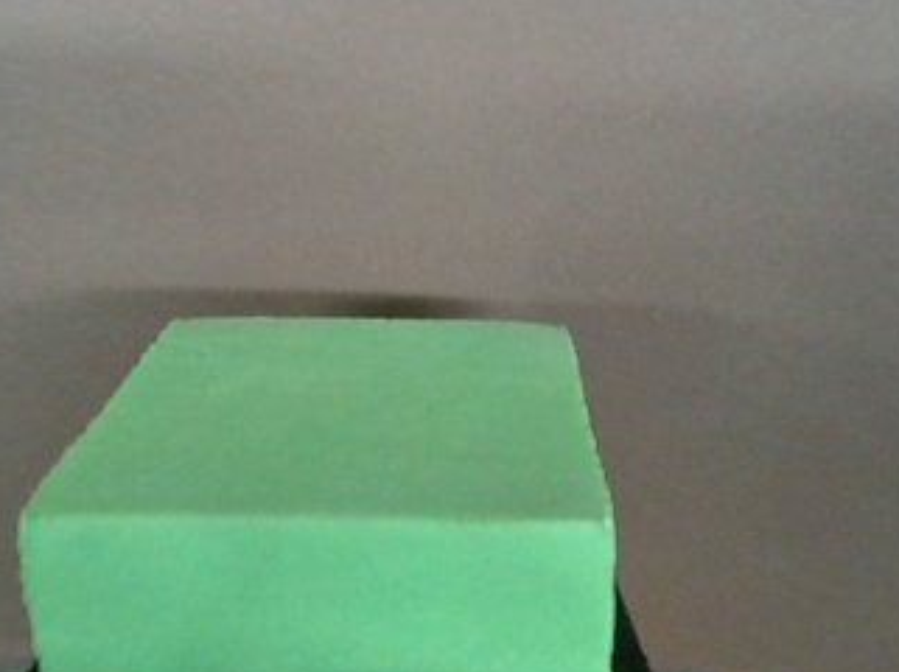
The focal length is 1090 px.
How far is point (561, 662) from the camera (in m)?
0.109
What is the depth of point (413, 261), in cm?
19.2
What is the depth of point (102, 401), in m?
0.198
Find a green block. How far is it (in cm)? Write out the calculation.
Pixel: (320, 555)
Opposite edges: (29, 604), (611, 604)
Size in the image = 611 - 29 = 582 px
True size: about 5.8 cm
Distance = focal length * true size / size in the image = 1090 * 5.8 / 582 = 10.9 cm
